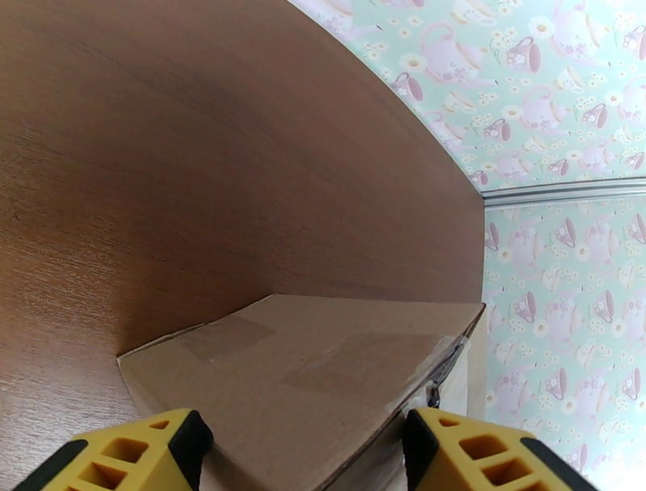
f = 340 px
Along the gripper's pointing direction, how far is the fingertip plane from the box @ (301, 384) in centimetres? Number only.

2.6

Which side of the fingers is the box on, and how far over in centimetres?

left: 0.4

